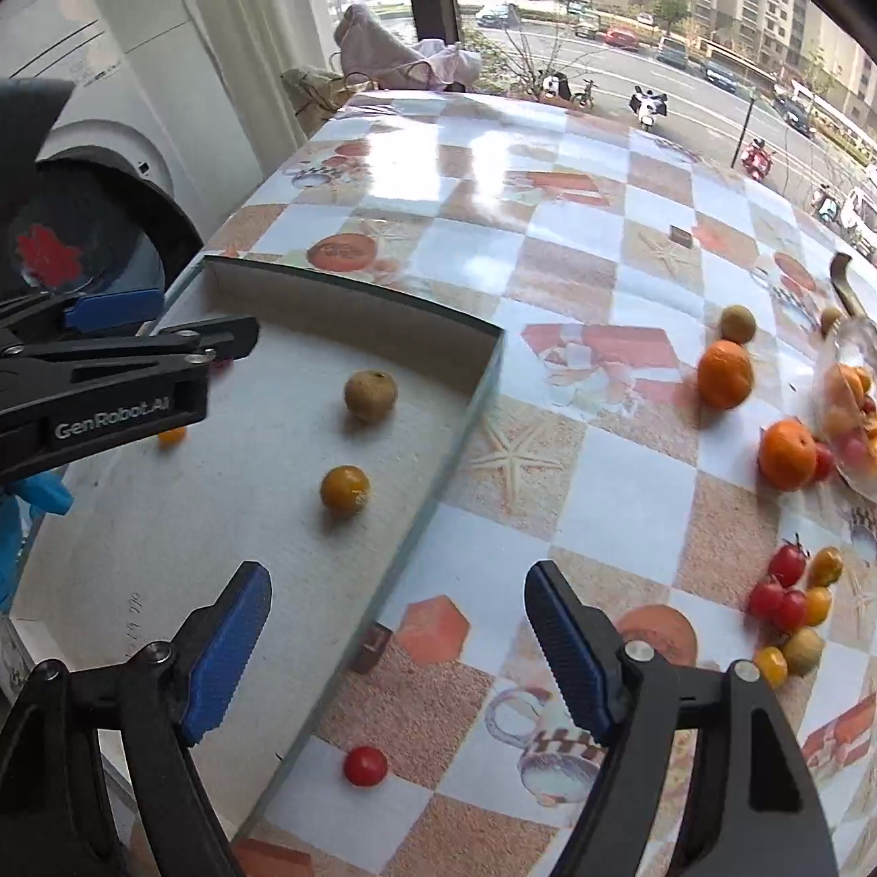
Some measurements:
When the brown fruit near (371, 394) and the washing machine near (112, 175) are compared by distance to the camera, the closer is the brown fruit.
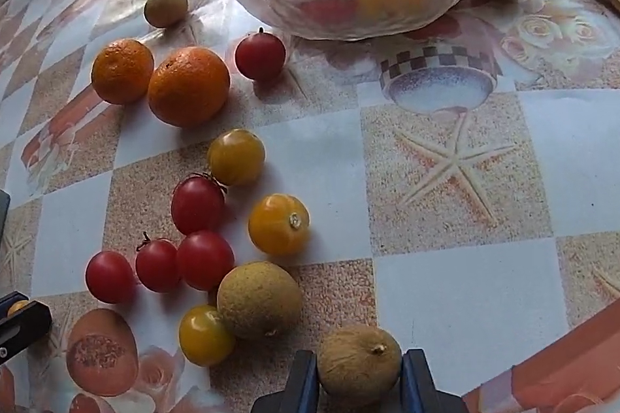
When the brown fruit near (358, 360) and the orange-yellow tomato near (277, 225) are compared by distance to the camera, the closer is the brown fruit.
